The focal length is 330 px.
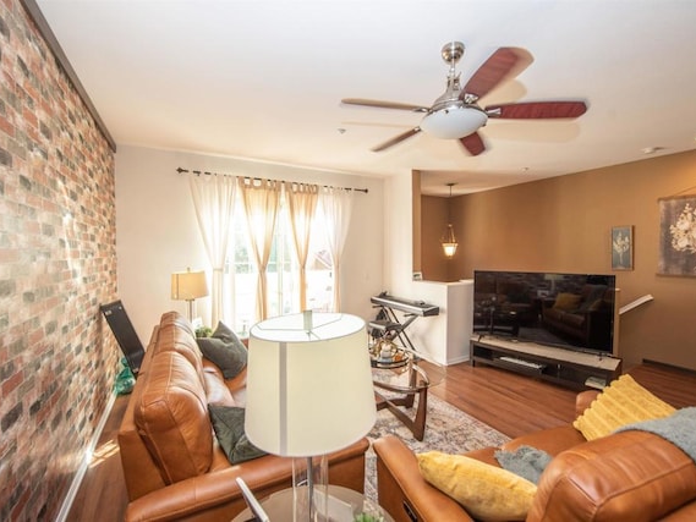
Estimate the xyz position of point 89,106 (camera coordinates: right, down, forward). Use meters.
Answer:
(-2.01, -1.20, 2.69)

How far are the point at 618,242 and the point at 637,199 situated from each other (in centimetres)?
58

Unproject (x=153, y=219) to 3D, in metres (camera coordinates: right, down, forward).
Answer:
(-2.23, -0.48, 3.94)

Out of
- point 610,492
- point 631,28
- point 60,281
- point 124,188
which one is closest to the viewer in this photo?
point 610,492

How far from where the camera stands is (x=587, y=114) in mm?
2746

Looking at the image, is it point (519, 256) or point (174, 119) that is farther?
point (519, 256)

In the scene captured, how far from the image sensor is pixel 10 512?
1327 mm

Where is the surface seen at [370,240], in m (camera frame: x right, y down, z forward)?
(0.36, -0.33, 5.29)

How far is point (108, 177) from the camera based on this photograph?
3.50 m

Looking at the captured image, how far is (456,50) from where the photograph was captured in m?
1.77

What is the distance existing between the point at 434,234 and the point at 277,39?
5.54 metres

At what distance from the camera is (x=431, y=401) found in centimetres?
322

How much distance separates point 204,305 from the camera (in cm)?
417

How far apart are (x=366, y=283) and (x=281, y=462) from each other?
3998 millimetres

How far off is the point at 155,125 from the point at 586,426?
397 cm

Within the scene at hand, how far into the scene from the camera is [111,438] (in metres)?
2.69

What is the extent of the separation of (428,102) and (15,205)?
8.27ft

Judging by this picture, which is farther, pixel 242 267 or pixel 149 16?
pixel 242 267

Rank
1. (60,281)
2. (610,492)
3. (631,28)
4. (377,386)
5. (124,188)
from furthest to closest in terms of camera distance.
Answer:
(124,188) > (377,386) > (60,281) > (631,28) > (610,492)

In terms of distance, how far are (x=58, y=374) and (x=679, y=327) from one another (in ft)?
19.3

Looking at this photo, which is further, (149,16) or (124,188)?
(124,188)

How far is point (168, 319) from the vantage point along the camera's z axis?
8.97 ft

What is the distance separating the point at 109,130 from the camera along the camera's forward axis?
3319 millimetres
